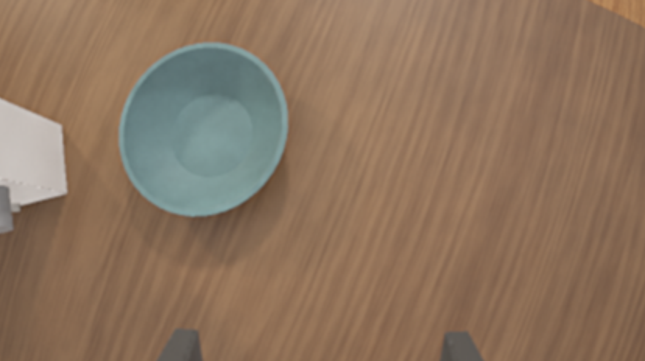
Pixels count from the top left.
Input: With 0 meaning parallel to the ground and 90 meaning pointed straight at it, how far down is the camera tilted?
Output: roughly 80 degrees
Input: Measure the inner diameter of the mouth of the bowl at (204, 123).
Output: roughly 15 cm
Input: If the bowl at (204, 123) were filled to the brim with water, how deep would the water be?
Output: roughly 4 cm
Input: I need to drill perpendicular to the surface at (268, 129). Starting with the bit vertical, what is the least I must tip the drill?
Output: roughly 42 degrees
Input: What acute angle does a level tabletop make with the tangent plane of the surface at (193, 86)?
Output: roughly 36 degrees
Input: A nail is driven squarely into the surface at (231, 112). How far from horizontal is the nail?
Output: roughly 90 degrees
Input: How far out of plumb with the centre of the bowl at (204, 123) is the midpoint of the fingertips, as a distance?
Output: roughly 19 cm
